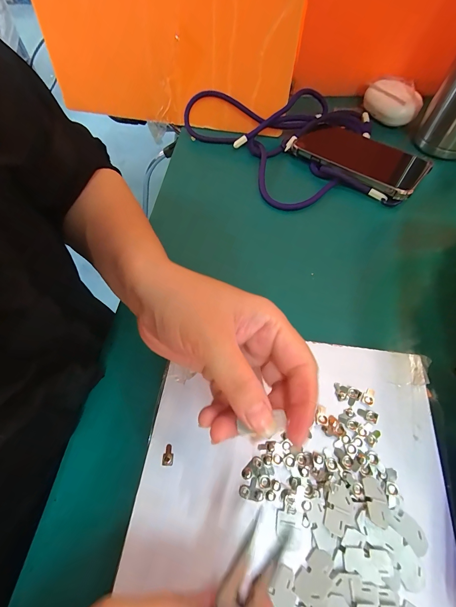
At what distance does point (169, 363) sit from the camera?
225 millimetres

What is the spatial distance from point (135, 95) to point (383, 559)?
1.967 feet

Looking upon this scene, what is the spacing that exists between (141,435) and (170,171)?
1.316 ft

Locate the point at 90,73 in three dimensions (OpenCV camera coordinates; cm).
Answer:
(-21.7, -36.3, 43.1)

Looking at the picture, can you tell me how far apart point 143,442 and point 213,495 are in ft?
0.255

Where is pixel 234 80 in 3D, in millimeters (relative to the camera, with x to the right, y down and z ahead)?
(10, -305, 373)

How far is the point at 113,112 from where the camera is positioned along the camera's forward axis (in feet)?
1.489

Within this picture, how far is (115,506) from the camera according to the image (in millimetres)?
208

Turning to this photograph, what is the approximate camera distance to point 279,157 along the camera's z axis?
1.281 ft

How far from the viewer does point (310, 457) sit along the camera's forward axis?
19.3 centimetres

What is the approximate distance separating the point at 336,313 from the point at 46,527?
398 millimetres

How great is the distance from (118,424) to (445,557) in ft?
0.793

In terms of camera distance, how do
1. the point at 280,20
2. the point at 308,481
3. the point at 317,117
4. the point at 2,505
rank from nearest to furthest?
the point at 308,481 < the point at 2,505 < the point at 280,20 < the point at 317,117

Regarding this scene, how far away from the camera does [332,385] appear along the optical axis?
0.713 feet

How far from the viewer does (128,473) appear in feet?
0.726

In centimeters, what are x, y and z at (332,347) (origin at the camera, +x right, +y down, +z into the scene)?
(8.9, 3.8, 23.1)

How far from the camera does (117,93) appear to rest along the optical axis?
43.7 cm

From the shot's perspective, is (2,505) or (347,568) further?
(2,505)

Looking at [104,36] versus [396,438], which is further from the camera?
[104,36]

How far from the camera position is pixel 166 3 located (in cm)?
34.5

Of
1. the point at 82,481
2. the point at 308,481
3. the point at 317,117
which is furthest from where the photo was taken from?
the point at 317,117

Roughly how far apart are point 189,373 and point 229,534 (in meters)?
0.108
